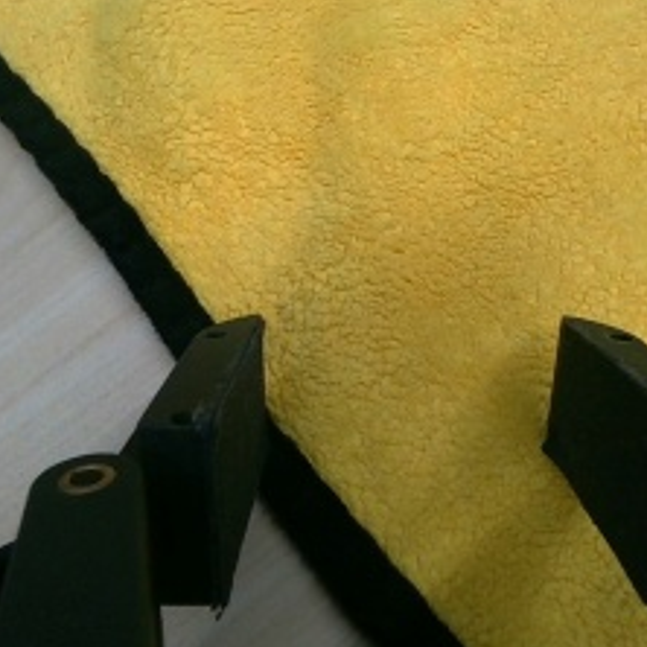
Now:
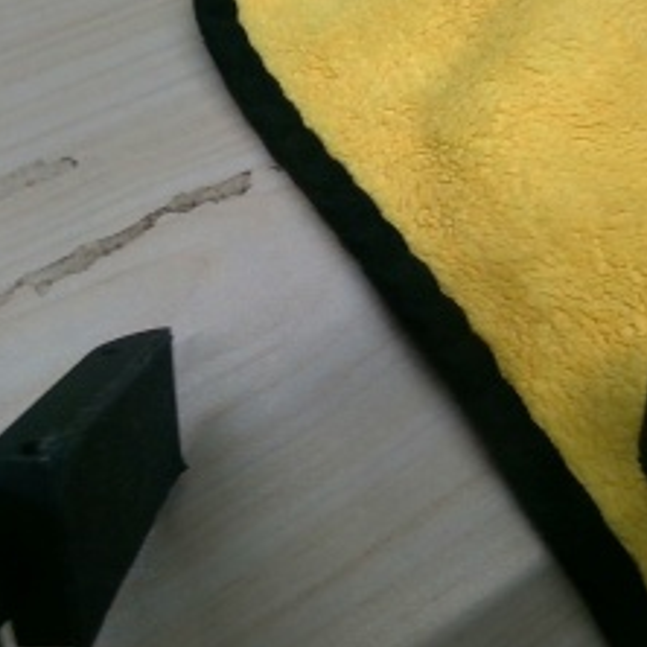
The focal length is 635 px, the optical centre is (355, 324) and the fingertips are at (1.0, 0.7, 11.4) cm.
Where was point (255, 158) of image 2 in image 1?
out of view
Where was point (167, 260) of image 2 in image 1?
out of view
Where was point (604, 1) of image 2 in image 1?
out of view
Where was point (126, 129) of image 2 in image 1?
out of view
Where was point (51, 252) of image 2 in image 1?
out of view
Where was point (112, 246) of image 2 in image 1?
out of view
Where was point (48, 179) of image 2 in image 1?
out of view
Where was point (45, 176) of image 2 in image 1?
out of view
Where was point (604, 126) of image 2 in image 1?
[256, 12]
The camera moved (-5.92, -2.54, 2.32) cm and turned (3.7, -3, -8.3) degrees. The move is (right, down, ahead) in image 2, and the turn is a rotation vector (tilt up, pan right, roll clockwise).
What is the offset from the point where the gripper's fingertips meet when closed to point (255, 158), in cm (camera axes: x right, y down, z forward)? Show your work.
In image 1: out of view, so can't triangulate
Estimated depth ≈ 13.1 cm
Right of the camera = (x − centre x) × depth ÷ focal length = (255 − 355) × 13.1 ÷ 635 = -2.1 cm
Down from the camera = (y − centre y) × depth ÷ focal length = (158 − 324) × 13.1 ÷ 635 = -3.4 cm
From the fingertips = (right, down, depth) − fingertips = (-2.1, -3.4, 13.1) − (1.0, 0.7, 11.4) = (-3.1, -4.1, 1.7) cm
Between the fingers? no
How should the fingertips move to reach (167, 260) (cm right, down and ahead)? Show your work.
In image 1: out of view, so can't triangulate
Estimated depth ≈ 12.1 cm
Right of the camera = (x − centre x) × depth ÷ focal length = (167 − 355) × 12.1 ÷ 635 = -3.6 cm
Down from the camera = (y − centre y) × depth ÷ focal length = (260 − 324) × 12.1 ÷ 635 = -1.2 cm
From the fingertips = (right, down, depth) − fingertips = (-3.6, -1.2, 12.1) − (1.0, 0.7, 11.4) = (-4.6, -1.9, 0.7) cm
Between the fingers? maybe
